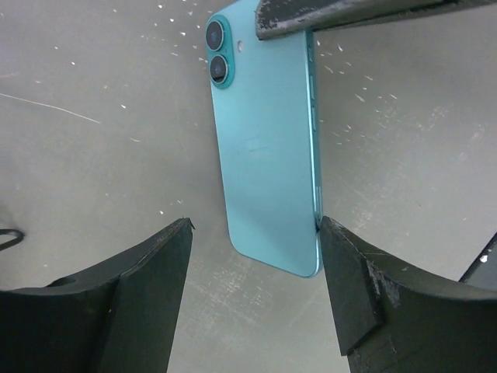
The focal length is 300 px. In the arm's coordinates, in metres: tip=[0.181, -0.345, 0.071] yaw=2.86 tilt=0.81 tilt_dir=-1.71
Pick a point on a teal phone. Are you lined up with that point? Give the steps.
Teal phone: at (262, 81)
Going straight down, the gripper lands at: (261, 217)
Offset right in the picture: about 0.004 m
Offset up in the picture: about 0.072 m
Picture right, in the arm's axes = (cos(yaw), sin(yaw)) = (cos(2.86), sin(2.86)) = (-0.961, 0.278)
Picture up, in the arm's axes = (-sin(yaw), cos(yaw)) = (-0.278, -0.961)
Move = offset right * picture right + offset up * picture up = 0.004 * (-0.961, 0.278) + 0.072 * (-0.278, -0.961) = (-0.024, -0.068) m
Goal = tip + move = (0.181, -0.345) + (-0.024, -0.068) = (0.157, -0.413) m
Distance to move = sqrt((-0.024)^2 + (-0.068)^2) = 0.072 m
Lined up (within 0.02 m)? 0.072 >= 0.02, so no
